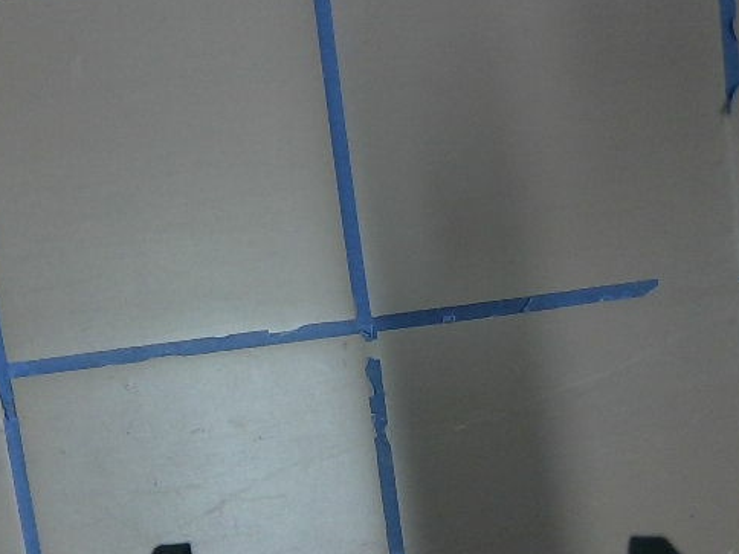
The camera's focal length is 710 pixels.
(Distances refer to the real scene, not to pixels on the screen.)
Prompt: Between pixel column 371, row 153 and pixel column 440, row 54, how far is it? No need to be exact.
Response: 7 cm

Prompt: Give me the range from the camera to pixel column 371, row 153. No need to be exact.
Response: 45 cm

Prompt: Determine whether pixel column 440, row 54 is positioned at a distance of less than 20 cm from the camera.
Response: No

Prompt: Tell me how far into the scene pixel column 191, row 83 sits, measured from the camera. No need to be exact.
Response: 44 cm

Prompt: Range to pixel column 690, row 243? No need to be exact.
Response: 45 cm

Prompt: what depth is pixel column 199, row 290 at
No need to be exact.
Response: 45 cm

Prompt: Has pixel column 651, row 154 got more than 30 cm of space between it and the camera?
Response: Yes

